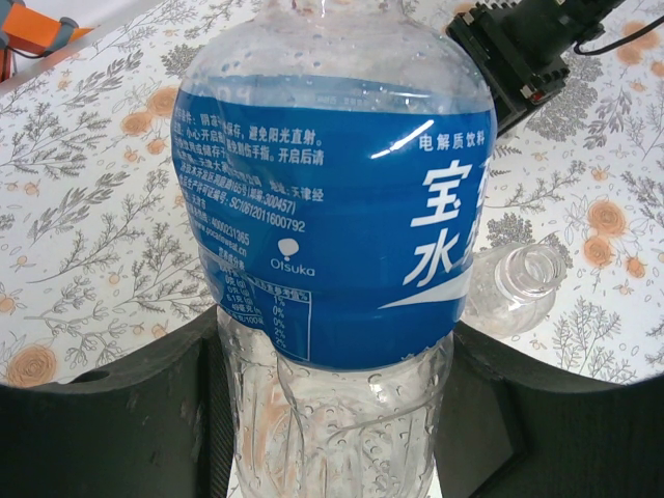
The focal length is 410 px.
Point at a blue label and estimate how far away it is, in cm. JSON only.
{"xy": [333, 218], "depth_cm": 6.2}
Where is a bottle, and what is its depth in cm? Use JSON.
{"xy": [333, 125], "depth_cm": 5.7}
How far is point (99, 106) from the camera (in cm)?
44.0
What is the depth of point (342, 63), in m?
0.06
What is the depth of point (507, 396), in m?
0.06
